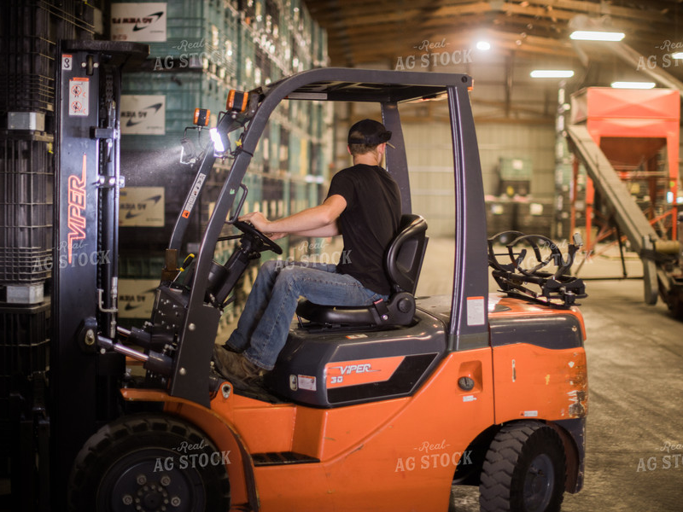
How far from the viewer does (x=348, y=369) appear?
327 cm

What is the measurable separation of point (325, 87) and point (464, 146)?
34.1 inches

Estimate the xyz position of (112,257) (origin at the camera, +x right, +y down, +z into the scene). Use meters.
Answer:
(-1.04, 0.01, 3.30)

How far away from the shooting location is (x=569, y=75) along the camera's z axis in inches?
828

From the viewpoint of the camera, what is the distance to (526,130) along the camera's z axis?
99.6 ft

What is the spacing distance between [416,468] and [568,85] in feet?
68.7

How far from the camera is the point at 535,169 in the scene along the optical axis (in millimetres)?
30781

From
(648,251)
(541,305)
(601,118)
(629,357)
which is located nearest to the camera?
(541,305)

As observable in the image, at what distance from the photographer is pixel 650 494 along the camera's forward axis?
4178mm

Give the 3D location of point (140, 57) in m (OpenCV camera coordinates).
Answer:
(-0.91, -0.90, 3.29)

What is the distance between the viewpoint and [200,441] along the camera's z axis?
298cm

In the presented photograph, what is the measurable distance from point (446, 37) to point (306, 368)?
77.7 ft

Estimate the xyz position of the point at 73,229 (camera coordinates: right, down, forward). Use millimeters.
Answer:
(-1144, -115, 3105)

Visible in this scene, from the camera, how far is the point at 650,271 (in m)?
11.1

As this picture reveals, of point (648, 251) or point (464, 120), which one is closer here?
point (464, 120)

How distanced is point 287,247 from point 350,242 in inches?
327

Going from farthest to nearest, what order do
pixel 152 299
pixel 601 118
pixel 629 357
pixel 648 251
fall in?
pixel 601 118, pixel 648 251, pixel 629 357, pixel 152 299

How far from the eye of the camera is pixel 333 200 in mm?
3321

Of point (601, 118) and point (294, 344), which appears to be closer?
point (294, 344)

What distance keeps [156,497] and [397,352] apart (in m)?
1.22

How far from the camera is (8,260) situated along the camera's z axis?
433 centimetres

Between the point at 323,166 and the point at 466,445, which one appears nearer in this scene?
the point at 466,445

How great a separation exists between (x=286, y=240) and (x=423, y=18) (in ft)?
44.9
